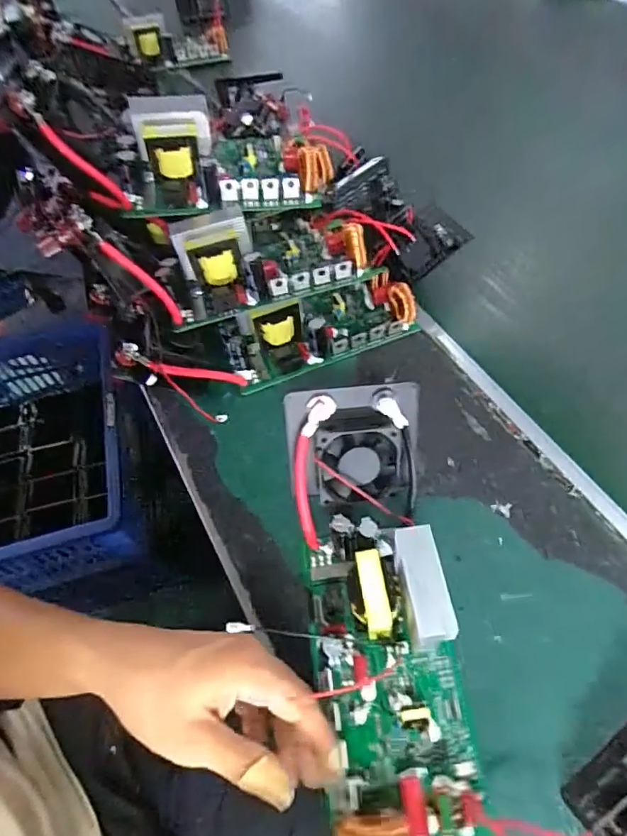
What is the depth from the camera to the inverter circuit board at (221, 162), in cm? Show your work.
Opposite edges: (138, 153), (331, 144)
Real size across the view ≈ 18.6 cm
Apparent size = √((331 − 138)² + (153 − 144)²) = 193 px
Focal length ≈ 510 px
Depth = focal length × real size / apparent size = 510 × 18.6 / 193 = 49.2 cm
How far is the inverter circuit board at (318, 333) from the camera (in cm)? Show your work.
Opposite edges: (228, 360), (410, 290)
Real size across the view ≈ 19.2 cm
Apparent size = √((410 − 228)² + (360 − 290)²) = 195 px
Depth = focal length × real size / apparent size = 510 × 19.2 / 195 = 50.2 cm
